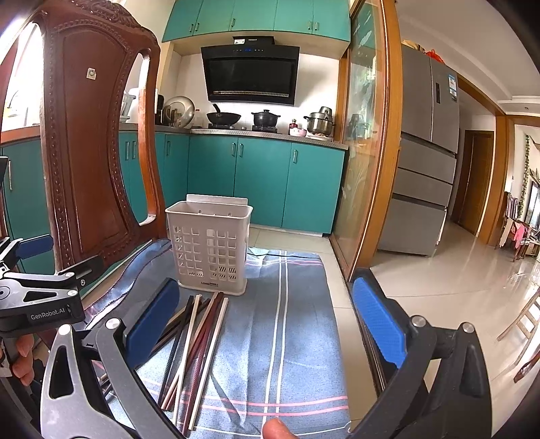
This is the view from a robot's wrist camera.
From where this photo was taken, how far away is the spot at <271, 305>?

34 cm

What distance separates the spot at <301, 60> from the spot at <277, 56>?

44 cm

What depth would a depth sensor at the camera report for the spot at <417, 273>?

125 cm

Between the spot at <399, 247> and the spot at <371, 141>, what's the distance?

97 cm

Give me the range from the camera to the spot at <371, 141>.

103 cm

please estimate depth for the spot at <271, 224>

171 cm

